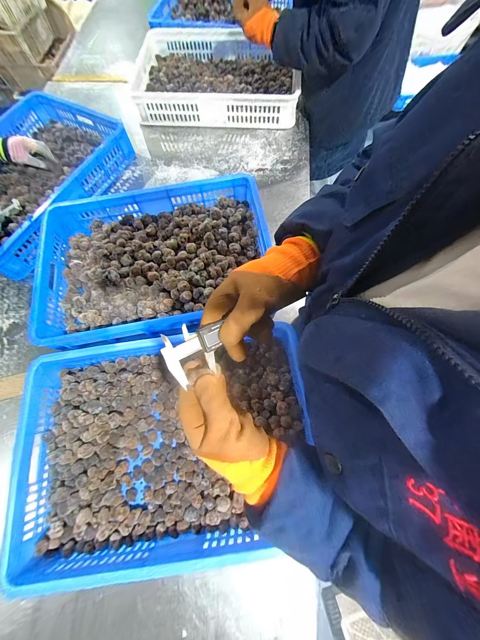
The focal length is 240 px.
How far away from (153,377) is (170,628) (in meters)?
0.460

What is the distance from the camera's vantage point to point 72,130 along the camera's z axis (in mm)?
854

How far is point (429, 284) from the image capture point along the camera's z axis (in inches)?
6.48

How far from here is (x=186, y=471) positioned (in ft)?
1.690

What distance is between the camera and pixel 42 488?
50.7 centimetres

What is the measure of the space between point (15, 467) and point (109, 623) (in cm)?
34.0

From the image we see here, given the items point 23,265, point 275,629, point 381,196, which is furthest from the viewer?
point 23,265

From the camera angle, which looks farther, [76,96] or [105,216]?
[76,96]

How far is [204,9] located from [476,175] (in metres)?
1.538

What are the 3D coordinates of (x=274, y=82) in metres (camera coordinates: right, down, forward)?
(0.129, -0.883, 0.907)

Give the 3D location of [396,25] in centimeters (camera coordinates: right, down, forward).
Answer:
(41.7, -78.5, 65.3)

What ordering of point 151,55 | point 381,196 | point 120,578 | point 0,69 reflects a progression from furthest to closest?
point 0,69, point 151,55, point 120,578, point 381,196

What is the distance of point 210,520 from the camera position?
0.473 m

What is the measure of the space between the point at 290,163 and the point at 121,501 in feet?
3.432

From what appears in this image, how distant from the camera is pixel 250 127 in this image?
87.9cm

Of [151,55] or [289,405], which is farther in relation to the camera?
[151,55]

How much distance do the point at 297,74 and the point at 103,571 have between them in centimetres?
133.8

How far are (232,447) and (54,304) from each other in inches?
24.30

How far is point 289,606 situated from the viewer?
46.7 centimetres

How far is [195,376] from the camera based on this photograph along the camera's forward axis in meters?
0.285

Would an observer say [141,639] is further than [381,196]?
Yes

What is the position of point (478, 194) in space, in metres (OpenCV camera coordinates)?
(0.142, -0.075, 0.146)

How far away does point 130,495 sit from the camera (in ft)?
1.655
